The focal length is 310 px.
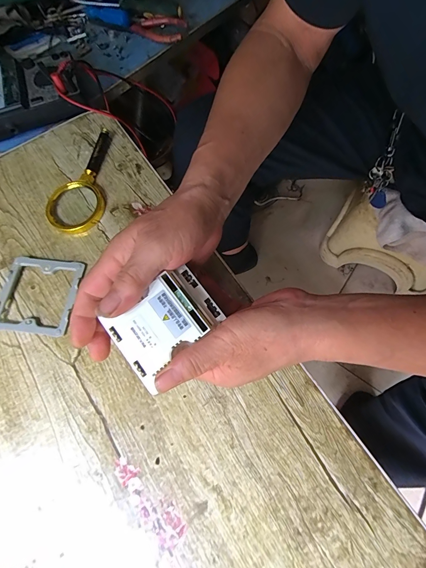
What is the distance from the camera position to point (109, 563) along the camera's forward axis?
0.293 meters

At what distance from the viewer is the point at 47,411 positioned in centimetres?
33.4

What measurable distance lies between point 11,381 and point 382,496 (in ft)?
1.220

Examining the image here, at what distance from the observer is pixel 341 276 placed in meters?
0.816

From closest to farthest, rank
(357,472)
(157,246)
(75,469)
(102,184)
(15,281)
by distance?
(157,246), (357,472), (75,469), (15,281), (102,184)

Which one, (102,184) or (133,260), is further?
(102,184)

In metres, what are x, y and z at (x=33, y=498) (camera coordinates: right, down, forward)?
(-0.160, 0.190, 0.314)

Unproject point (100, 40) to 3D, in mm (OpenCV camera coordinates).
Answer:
(-201, -440, 525)

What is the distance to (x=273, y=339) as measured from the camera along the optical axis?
231mm

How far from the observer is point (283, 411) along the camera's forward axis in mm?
307

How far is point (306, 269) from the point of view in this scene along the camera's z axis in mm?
833

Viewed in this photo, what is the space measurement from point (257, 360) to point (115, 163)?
0.330 metres

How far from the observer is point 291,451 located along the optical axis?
29.6 centimetres

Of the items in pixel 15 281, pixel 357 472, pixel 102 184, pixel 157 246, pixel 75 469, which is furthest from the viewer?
pixel 102 184

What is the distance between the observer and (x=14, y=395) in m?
0.341

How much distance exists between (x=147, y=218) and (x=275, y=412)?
0.714ft

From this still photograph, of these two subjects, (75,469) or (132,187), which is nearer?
(75,469)

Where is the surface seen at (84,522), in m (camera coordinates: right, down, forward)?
(-0.111, 0.206, 0.304)

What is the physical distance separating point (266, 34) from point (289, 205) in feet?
2.050

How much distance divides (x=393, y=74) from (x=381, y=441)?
1.616ft

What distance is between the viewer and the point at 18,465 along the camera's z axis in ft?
1.057

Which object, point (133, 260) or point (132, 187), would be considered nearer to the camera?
point (133, 260)
